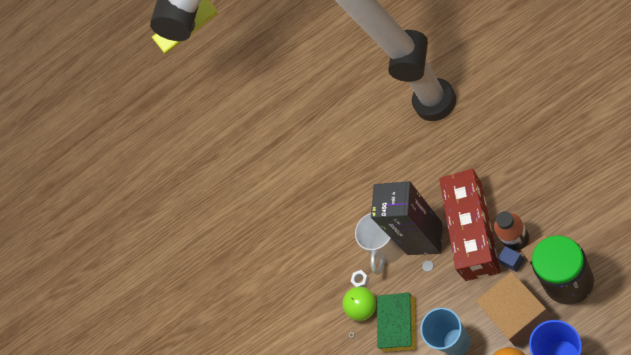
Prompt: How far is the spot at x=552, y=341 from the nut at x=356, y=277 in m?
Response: I get 0.41m.

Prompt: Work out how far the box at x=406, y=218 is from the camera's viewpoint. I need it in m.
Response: 1.29m from the camera.

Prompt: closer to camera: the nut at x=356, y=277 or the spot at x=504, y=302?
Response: The spot at x=504, y=302 is nearer the lens.

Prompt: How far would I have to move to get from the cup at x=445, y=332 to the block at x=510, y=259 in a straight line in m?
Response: Estimated: 0.18m.

